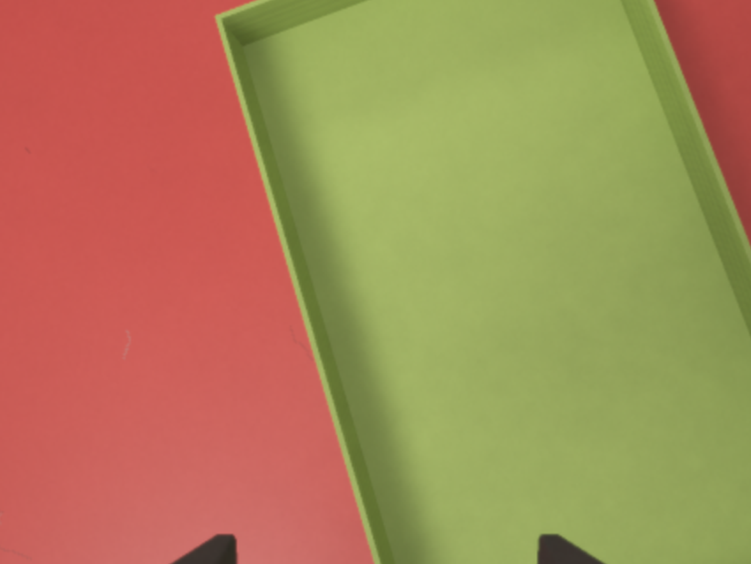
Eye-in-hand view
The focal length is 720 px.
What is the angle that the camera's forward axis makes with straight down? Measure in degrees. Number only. 11
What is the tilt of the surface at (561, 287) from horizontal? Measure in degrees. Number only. 0
